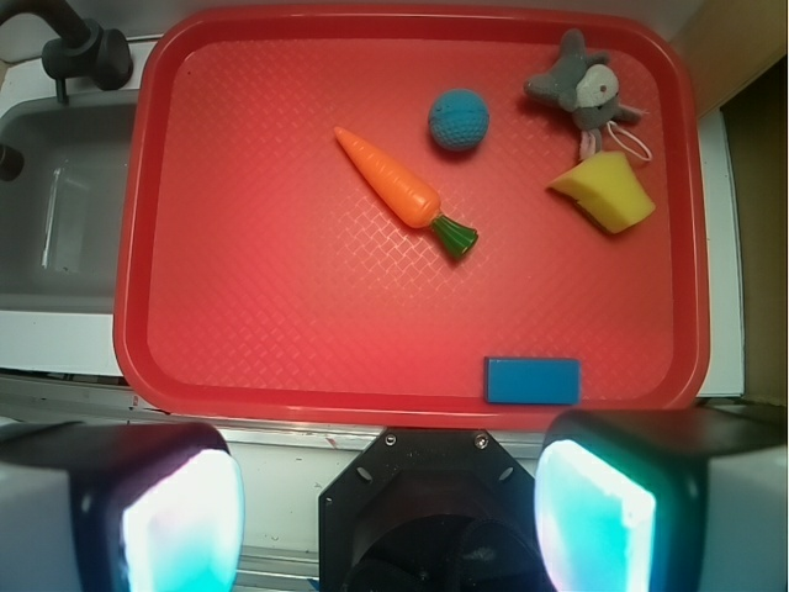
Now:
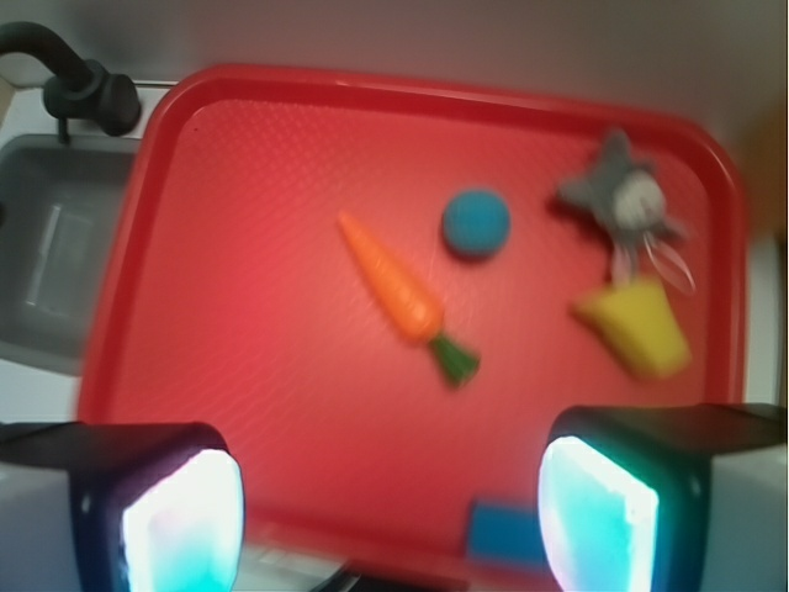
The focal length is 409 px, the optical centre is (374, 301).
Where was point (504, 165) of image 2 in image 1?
[476, 72]
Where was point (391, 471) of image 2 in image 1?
[412, 349]
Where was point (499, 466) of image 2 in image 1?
[506, 332]
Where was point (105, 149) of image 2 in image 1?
[103, 104]
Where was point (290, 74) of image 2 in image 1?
[273, 11]
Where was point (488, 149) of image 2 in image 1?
[460, 60]
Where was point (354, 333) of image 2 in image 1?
[362, 234]
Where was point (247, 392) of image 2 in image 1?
[272, 299]
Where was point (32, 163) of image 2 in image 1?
[33, 128]
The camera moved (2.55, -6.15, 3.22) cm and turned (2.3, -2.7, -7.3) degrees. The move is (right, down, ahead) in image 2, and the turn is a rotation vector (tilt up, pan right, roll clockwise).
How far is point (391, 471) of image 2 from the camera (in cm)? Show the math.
In image 1: (412, 349)
Lens distortion: small
With the camera's turn undone = (412, 349) rotated by (-2.3, 2.7, 7.3) degrees = (424, 372)
Shift in y = 372 - 471 = -99 px
Pixels from centre = 372 - 301 = 71 px
Depth = (focal length * move down - pixels from centre * move ahead) / shift = (409 * (-6.15) - 71 * 3.22) / (-99) = (-2515.35 - 228.62) / (-99) = -2743.97 / (-99) = 27.7 cm
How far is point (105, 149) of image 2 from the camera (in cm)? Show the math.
In image 1: (103, 104)
Lens distortion: too large to triangulate
Estimated depth: about 32.0 cm
